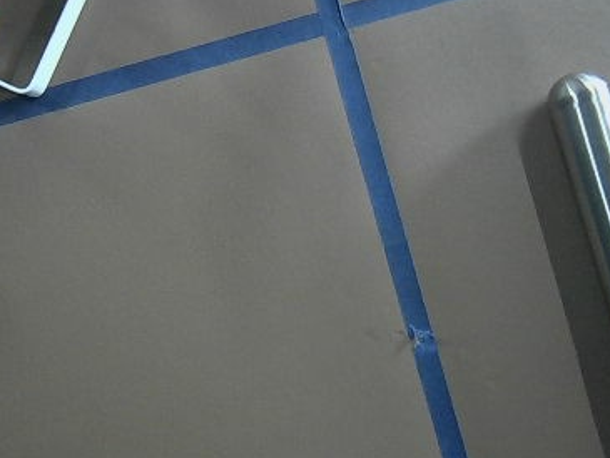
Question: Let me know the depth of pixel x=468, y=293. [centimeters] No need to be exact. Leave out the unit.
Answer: 32

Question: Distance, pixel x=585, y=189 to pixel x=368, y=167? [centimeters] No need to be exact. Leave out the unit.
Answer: 8

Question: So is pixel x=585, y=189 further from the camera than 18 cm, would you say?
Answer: Yes

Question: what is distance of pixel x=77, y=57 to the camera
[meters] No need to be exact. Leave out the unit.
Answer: 0.31

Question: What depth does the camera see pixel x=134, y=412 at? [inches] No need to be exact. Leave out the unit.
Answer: 12

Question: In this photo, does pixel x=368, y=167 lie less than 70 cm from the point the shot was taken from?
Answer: Yes

